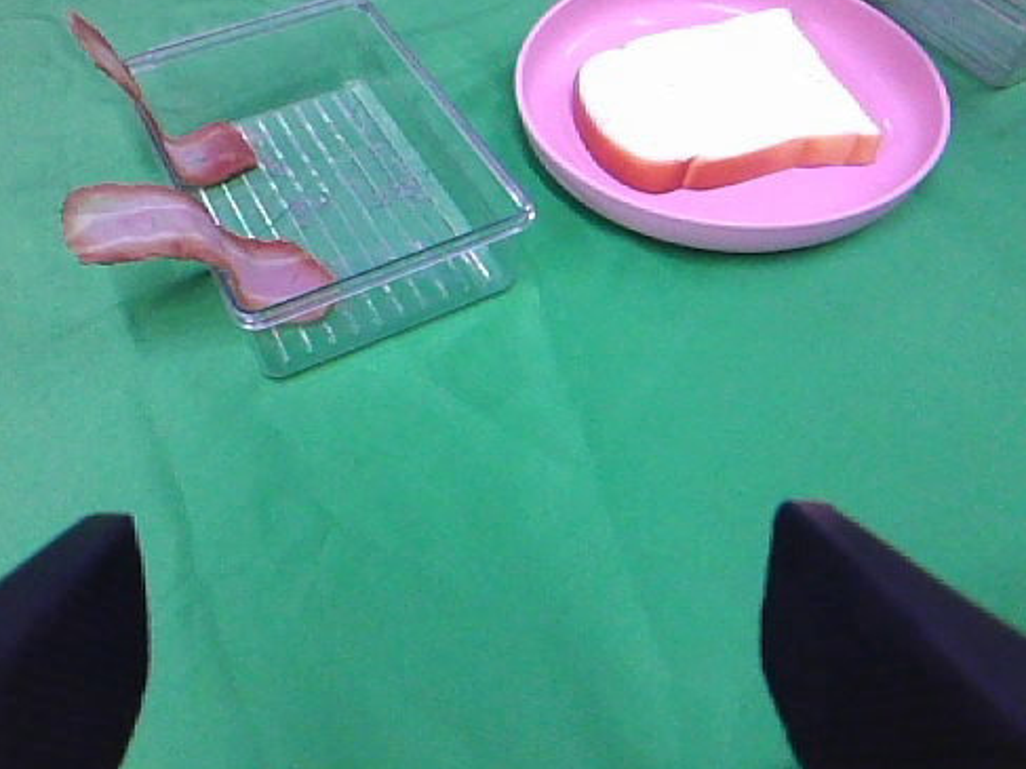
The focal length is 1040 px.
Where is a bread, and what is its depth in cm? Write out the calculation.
Position in the image: (723, 102)
Opposite edges: (577, 123), (839, 83)
Span in pixels = sqrt((839 - 577)**2 + (123 - 83)**2) = 265 px
Physical span ~ 13.1 cm
Distance from the camera = focal length * physical span / span in pixels = 1040 * 13.1 / 265 = 51.4 cm
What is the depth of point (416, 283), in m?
0.470
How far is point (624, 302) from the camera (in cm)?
46.6
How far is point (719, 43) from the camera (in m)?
0.546
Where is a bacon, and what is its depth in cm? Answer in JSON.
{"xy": [114, 222], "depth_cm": 40.6}
